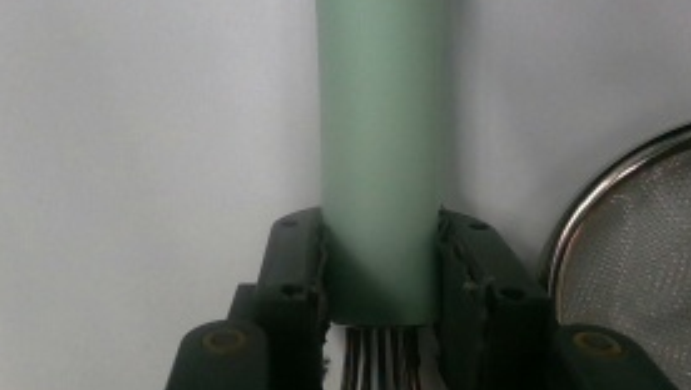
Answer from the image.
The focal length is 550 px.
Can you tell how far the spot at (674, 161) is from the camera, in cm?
11.1cm.
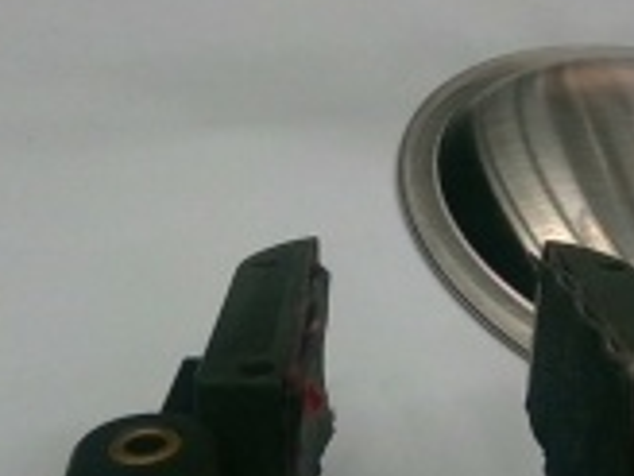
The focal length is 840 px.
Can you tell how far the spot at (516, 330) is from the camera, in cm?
16.4cm.
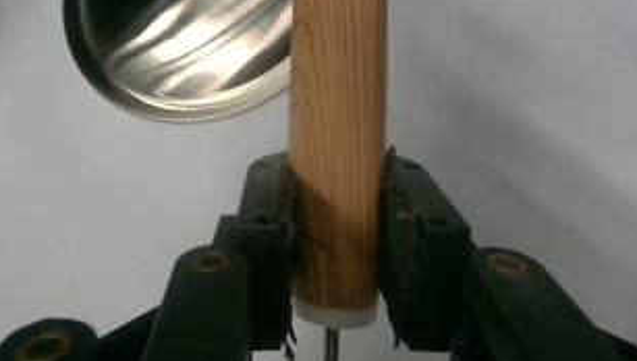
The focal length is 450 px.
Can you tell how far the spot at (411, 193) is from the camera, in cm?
8.7cm.
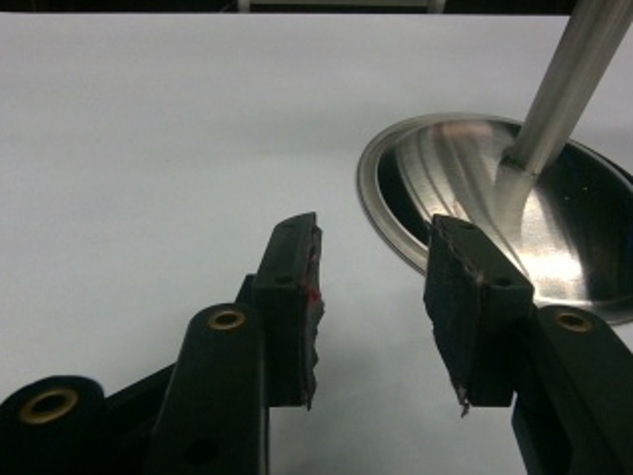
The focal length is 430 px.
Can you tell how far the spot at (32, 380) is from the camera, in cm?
12.6cm.
